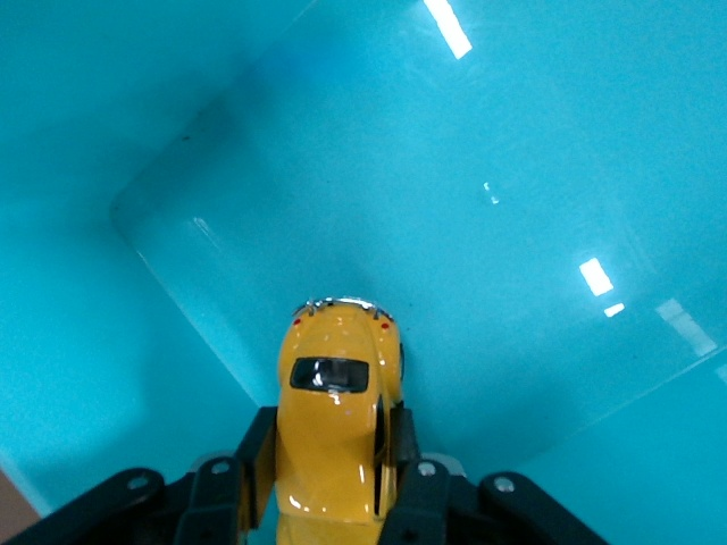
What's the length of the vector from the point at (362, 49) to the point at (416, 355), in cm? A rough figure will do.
13 cm
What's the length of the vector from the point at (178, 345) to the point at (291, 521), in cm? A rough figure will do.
10 cm
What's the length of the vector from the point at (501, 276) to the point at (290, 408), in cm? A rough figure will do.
10 cm
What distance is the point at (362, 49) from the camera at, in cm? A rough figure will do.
18 cm
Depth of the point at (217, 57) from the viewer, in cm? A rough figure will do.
18 cm
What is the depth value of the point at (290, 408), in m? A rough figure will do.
0.14 m
